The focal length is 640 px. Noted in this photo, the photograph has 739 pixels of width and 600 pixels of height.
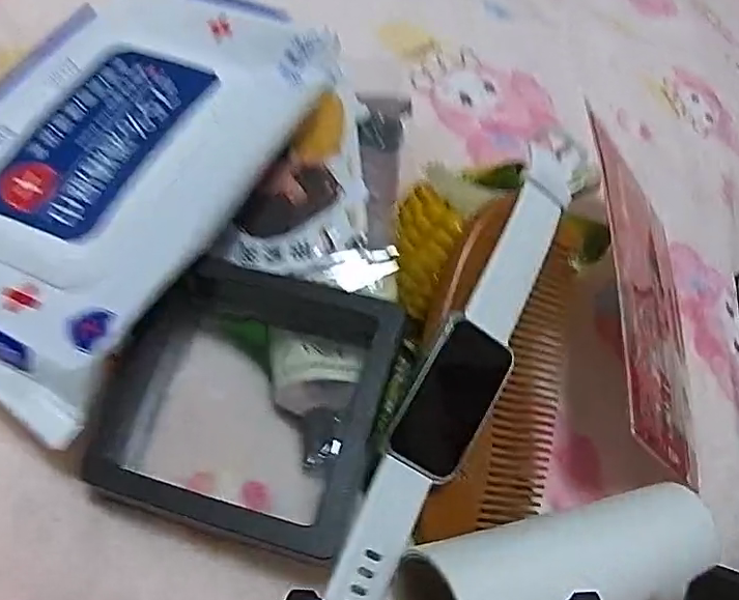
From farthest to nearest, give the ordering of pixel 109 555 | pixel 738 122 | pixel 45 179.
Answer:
pixel 738 122 → pixel 45 179 → pixel 109 555

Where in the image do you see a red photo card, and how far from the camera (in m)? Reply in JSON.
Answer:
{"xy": [650, 320], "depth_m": 0.216}

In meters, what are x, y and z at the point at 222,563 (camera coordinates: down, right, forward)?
(0.064, -0.038, 0.148)

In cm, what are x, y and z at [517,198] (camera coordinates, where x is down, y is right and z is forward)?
(-3.4, 4.6, 20.0)

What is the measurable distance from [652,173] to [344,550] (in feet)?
0.853

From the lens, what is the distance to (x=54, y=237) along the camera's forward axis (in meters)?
0.154

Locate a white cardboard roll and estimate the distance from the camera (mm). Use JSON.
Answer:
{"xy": [546, 579], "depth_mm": 146}

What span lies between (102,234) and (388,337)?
81mm

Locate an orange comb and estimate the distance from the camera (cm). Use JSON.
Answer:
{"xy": [515, 393], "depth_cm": 19.1}

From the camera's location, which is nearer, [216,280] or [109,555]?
[109,555]

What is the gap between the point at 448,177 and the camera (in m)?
0.219

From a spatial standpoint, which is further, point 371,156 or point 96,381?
point 371,156

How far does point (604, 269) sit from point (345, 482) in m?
0.122

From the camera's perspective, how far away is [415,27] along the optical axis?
11.92 inches

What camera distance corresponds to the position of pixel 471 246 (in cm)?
19.5

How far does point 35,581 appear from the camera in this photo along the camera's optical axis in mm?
126

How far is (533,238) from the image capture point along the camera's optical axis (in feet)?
0.638

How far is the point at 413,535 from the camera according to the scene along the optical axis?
0.173 m

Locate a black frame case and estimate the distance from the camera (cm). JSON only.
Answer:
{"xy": [234, 403], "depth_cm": 17.5}

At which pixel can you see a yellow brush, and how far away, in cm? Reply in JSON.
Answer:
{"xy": [431, 227], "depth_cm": 20.6}

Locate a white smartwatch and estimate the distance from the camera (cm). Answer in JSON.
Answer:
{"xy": [448, 393], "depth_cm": 17.0}

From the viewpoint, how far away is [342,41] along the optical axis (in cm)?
27.3

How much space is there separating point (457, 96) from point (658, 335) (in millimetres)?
140
